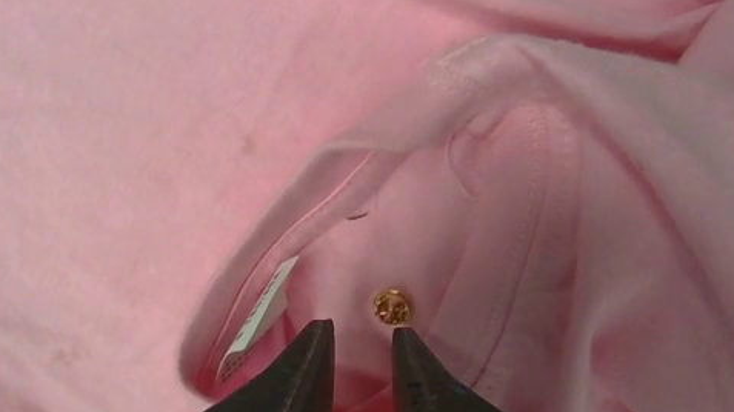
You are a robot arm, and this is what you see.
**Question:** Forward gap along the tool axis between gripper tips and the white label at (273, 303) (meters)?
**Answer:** Approx. 0.013 meters.

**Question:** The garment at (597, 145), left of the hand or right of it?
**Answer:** Right.

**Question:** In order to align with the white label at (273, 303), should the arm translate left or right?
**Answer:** Left.

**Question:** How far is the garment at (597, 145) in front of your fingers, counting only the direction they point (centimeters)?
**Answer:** Approx. 1.4 centimeters.

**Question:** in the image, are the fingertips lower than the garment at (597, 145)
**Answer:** Yes.

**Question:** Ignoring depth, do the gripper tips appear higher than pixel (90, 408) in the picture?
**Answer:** Yes.

